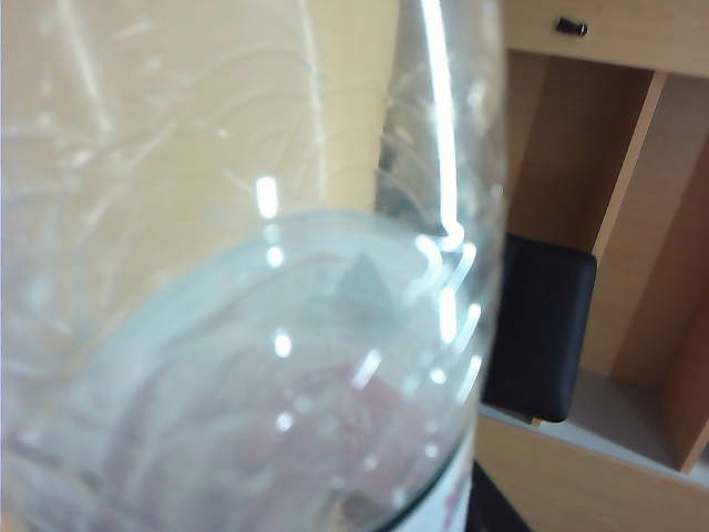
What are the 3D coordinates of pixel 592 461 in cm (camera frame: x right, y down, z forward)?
(67.0, 57.1, 146.7)

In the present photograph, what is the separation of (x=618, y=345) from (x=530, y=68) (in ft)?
3.018

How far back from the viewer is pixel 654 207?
146.2cm

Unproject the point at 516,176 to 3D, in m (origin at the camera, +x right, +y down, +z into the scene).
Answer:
(0.483, -0.271, 1.562)

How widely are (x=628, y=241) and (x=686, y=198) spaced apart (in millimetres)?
186

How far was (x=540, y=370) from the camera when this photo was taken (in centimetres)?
108.1

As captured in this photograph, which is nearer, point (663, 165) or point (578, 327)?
point (578, 327)

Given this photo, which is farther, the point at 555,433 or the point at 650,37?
the point at 555,433

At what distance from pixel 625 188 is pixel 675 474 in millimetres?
854

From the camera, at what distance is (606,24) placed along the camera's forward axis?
41.03 inches

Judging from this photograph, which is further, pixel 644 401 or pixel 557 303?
pixel 644 401

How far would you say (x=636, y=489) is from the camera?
1.457m

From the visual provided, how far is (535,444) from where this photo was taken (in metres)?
1.501

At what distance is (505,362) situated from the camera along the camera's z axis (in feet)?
3.661

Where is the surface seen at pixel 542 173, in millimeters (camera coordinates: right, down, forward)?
(553, -277, 1541)

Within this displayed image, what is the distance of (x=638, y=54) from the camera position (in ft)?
3.424

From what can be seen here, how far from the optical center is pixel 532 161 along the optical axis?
1534 millimetres

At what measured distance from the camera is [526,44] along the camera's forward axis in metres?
1.105

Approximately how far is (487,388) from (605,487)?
679 millimetres

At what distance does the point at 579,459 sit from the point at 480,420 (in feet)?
0.981

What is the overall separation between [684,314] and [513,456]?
2.224ft
